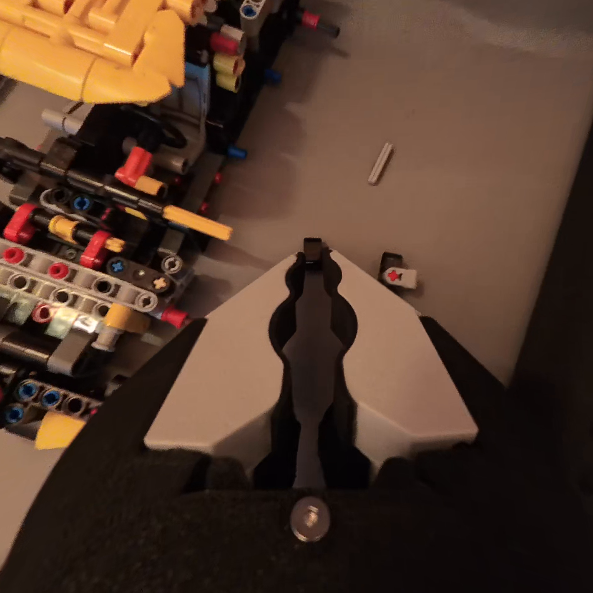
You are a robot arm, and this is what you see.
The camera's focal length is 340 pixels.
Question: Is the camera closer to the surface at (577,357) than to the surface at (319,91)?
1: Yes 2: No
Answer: 1

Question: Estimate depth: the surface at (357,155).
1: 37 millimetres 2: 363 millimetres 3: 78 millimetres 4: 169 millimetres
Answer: 4

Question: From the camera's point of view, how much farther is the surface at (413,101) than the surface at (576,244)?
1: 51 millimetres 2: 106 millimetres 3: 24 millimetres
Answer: 3

